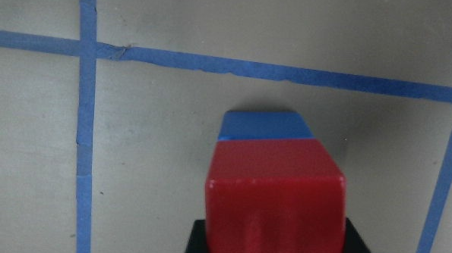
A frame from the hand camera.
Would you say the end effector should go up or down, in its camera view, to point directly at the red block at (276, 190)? up
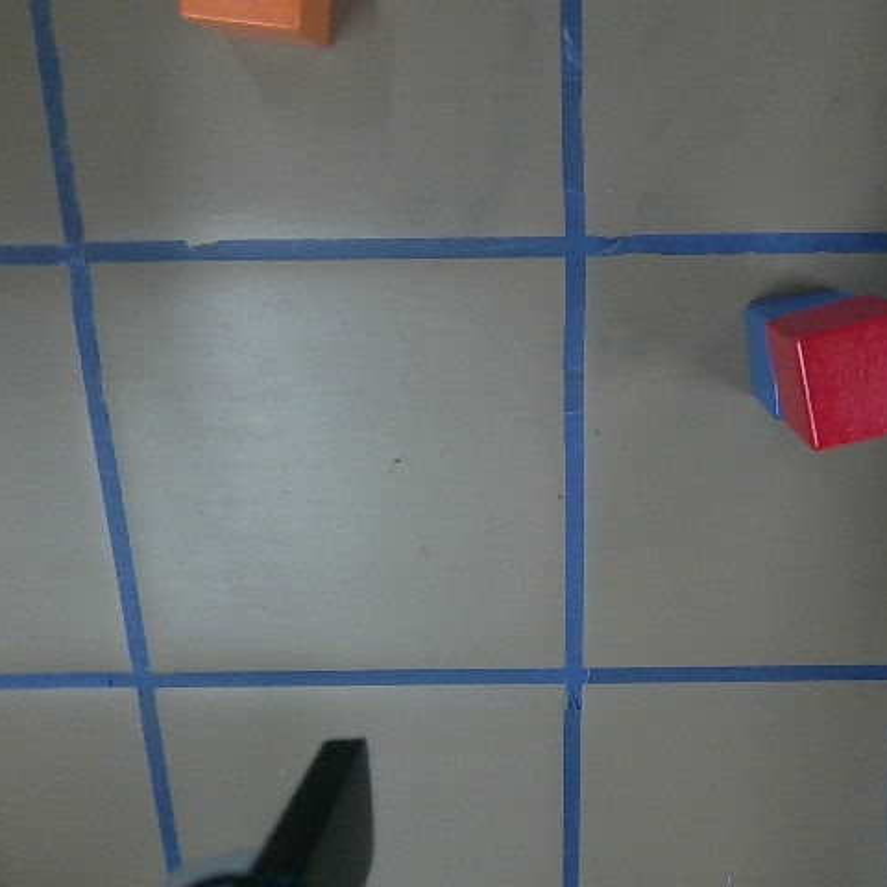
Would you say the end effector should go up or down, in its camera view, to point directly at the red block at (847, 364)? up
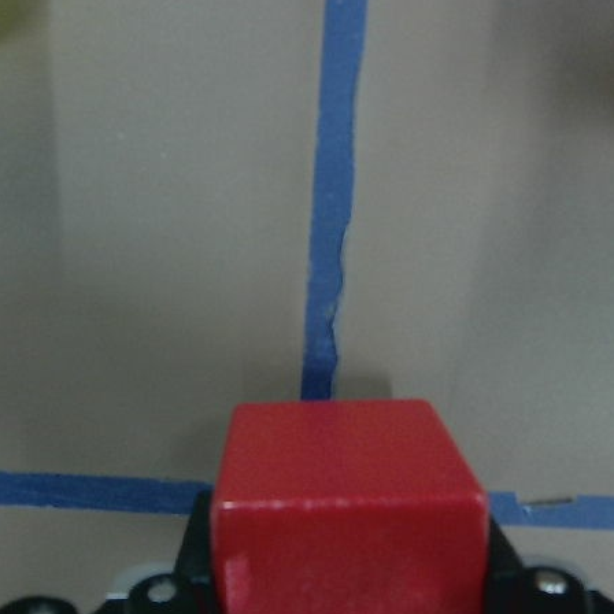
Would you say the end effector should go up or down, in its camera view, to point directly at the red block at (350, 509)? up
